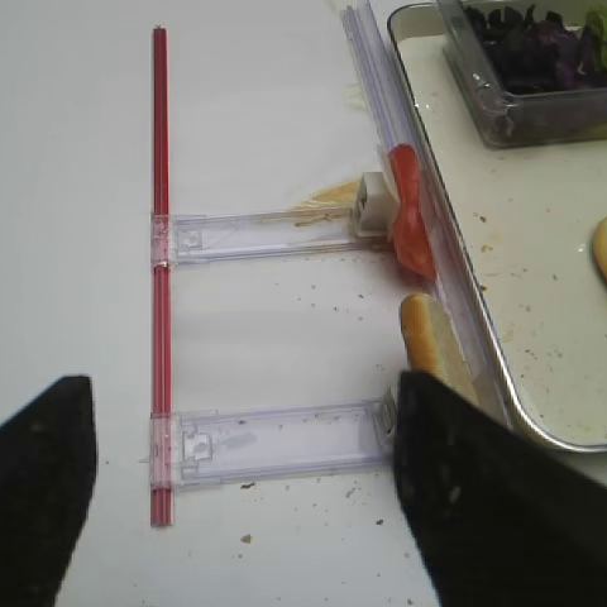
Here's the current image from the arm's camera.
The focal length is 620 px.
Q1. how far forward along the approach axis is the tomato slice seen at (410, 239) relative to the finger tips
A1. 23.5 centimetres.

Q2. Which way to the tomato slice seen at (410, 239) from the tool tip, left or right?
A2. Right.

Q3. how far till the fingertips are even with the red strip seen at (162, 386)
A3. 20.2 centimetres.

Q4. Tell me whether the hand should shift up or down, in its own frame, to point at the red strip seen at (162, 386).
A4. Down.

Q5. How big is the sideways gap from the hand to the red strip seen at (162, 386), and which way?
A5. Left by 4.4 centimetres.

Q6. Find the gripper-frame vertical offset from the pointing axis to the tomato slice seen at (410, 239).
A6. Down by 4.1 centimetres.

